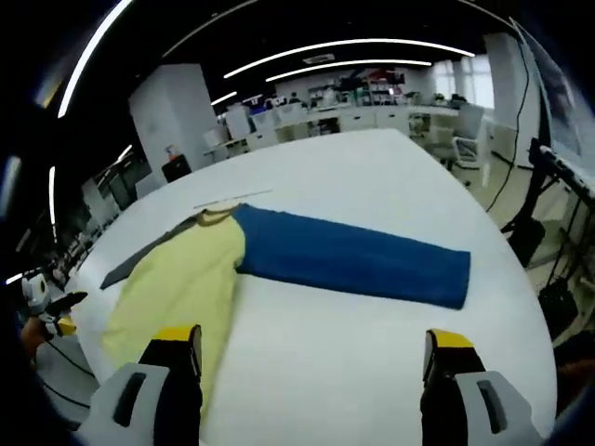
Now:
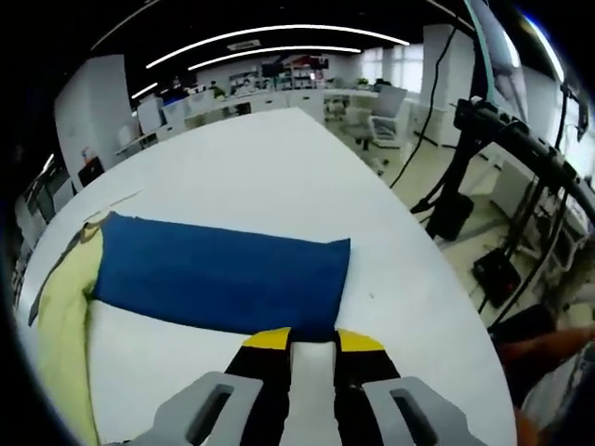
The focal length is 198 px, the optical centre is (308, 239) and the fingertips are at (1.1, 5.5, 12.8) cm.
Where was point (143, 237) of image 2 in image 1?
[283, 226]
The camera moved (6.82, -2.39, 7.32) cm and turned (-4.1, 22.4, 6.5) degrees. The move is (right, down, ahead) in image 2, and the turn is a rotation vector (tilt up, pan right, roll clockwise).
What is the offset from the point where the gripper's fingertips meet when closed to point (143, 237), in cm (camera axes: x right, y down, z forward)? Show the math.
Match in image 1: (283, 226)
Lens distortion: too large to triangulate
Depth by eye ≈ 20.2 cm
Right of the camera ≈ -22.7 cm
Down from the camera ≈ -0.3 cm
From the fingertips = (right, down, depth) − fingertips = (-22.7, -0.3, 20.2) − (1.1, 5.5, 12.8) = (-23.8, -5.8, 7.4) cm
If I closed now, would that point be between the fingertips? no
